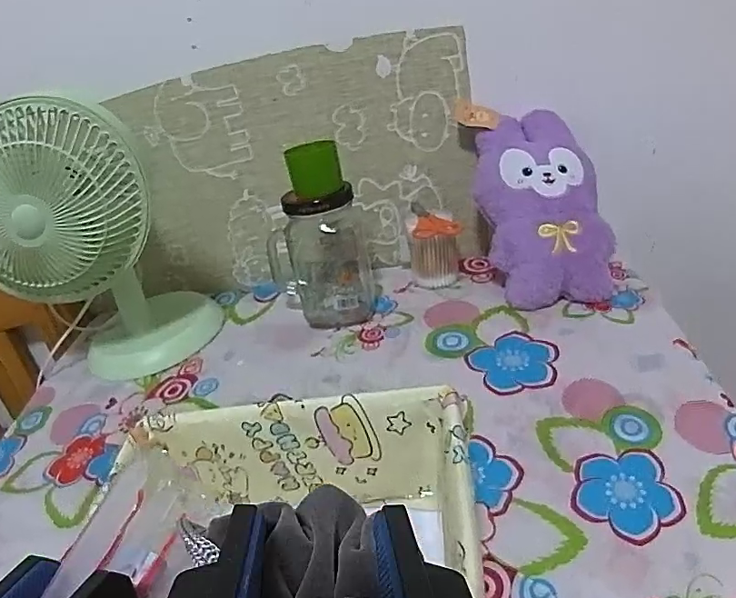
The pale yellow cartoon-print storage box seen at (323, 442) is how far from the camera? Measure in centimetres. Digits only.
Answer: 32.1
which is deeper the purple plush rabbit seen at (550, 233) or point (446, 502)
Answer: purple plush rabbit seen at (550, 233)
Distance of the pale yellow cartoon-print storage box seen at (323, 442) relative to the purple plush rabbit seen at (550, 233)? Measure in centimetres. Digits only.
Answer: 34.1
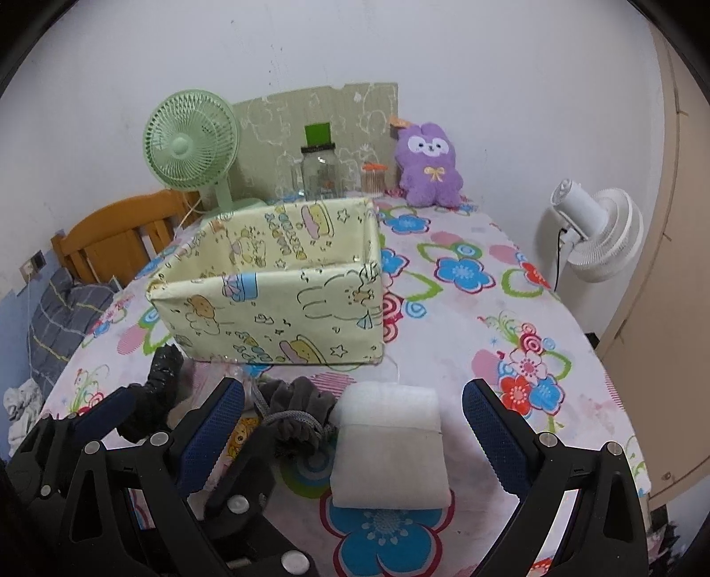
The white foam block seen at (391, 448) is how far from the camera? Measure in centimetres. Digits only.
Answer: 15.1
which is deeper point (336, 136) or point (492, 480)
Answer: point (336, 136)
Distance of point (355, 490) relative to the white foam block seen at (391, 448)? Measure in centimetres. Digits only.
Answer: 3.5
